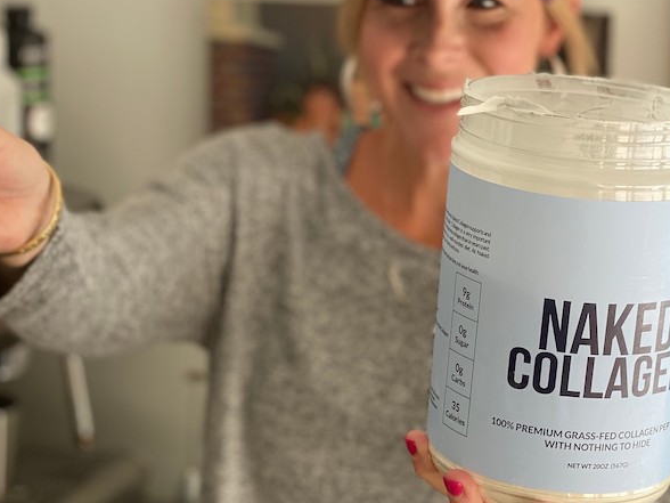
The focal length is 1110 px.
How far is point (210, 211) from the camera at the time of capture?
90cm

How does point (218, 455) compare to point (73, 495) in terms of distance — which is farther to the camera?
point (73, 495)

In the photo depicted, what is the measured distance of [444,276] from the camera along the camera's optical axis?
53 cm

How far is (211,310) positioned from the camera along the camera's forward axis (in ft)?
3.09

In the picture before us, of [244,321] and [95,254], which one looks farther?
[244,321]

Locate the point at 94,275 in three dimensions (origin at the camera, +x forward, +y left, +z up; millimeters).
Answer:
(770, 167, -16)

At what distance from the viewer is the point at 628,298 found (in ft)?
1.57

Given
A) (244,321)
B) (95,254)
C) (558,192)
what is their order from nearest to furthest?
1. (558,192)
2. (95,254)
3. (244,321)

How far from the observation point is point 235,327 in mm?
912

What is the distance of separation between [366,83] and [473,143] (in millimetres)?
363

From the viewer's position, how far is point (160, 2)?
1.33 metres

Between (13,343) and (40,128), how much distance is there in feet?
0.87

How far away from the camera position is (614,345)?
482mm

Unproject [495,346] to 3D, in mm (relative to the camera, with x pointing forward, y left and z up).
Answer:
(500, -72, -42)

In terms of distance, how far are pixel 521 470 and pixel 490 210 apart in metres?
0.12

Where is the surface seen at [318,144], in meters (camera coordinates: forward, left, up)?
(0.95, 0.01, 0.09)

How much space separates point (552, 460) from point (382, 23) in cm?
41

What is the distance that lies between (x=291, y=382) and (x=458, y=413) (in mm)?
383

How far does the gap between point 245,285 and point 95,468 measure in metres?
0.54

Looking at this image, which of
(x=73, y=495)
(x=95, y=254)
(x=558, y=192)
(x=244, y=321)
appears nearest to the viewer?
(x=558, y=192)

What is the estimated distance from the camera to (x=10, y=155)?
2.14 ft

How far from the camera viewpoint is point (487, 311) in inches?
19.7

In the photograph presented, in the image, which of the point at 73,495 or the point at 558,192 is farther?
the point at 73,495
